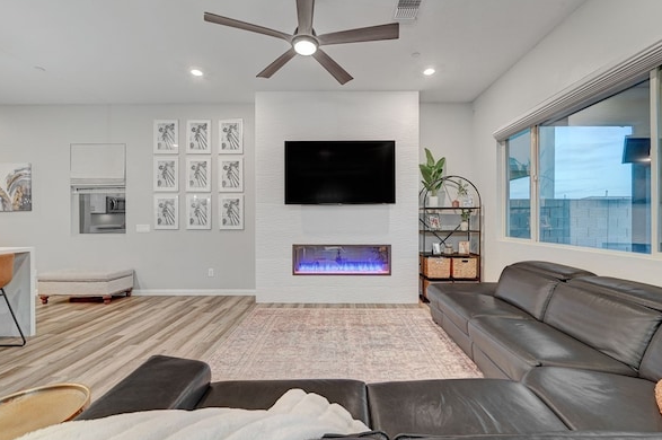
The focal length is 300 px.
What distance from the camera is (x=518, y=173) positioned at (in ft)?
12.3

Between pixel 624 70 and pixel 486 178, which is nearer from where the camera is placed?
pixel 624 70

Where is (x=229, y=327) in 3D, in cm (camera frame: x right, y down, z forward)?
(-112, 120, 332)

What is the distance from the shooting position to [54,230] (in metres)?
4.89

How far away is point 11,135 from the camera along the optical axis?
16.0 feet

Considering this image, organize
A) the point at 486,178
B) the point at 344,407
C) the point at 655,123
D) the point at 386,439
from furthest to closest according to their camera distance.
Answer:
the point at 486,178
the point at 655,123
the point at 344,407
the point at 386,439

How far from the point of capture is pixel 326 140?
4247mm

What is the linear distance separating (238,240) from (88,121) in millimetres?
3085

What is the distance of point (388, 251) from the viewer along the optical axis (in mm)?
4306

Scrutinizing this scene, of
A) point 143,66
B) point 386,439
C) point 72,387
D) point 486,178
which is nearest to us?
point 386,439

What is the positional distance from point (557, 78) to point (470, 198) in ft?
6.23

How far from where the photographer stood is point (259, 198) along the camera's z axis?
14.1ft

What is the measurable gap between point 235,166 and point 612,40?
450cm

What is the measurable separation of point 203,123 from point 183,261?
2.23 metres

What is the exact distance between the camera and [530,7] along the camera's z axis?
100 inches

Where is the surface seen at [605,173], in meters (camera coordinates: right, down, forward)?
(2.32, -0.40, 2.47)

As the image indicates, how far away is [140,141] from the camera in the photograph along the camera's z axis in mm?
4848

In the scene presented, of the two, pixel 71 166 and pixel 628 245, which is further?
pixel 71 166

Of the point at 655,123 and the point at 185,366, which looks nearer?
the point at 185,366

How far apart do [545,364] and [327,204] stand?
3.08 m

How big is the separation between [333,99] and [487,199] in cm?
266

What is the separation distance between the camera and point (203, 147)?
480 centimetres

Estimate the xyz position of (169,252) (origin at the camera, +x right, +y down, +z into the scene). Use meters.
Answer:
(-2.59, 0.52, 4.84)
